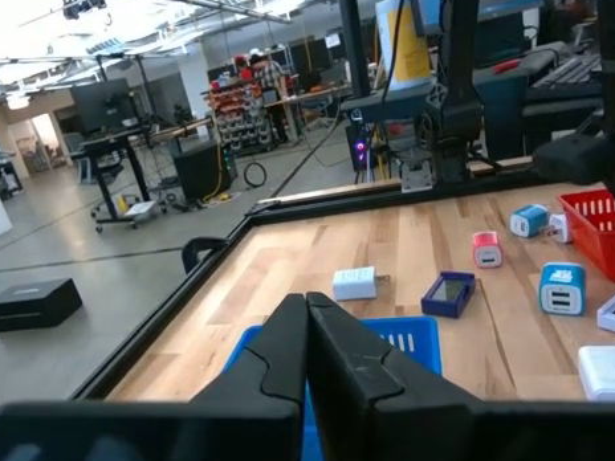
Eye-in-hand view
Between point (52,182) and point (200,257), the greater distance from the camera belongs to point (52,182).
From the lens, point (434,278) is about 50 centimeters away.
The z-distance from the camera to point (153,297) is 260 centimeters.
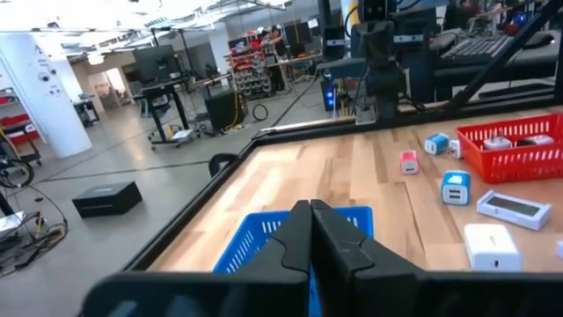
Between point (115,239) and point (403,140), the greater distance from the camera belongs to point (115,239).
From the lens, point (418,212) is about 38 centimeters away.
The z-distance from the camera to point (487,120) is 61 centimeters.
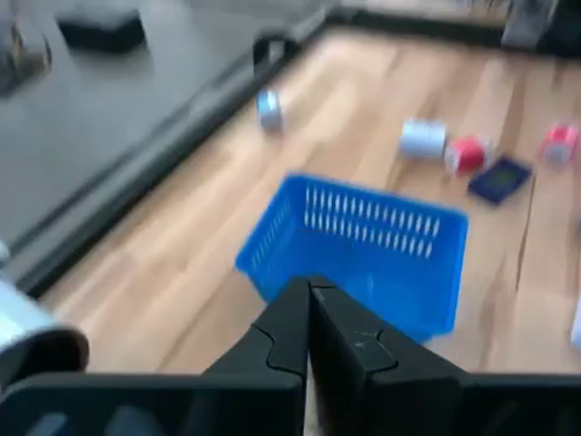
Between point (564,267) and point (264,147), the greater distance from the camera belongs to point (264,147).
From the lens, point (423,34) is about 67 centimeters away.
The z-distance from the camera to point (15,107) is 222 centimeters.
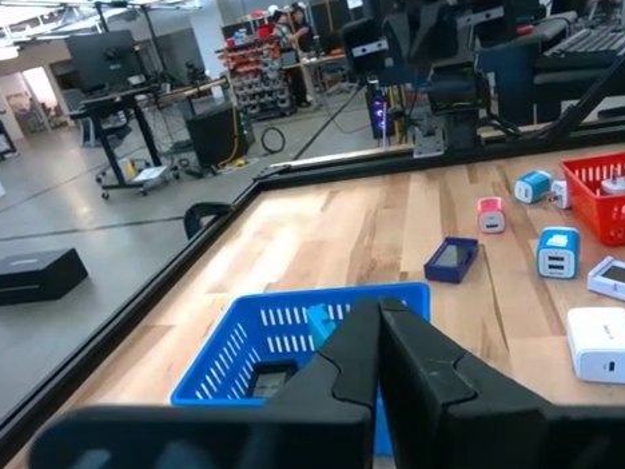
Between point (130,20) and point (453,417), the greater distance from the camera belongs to point (130,20).
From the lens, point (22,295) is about 265 centimeters away.
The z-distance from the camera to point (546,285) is 36 centimeters.
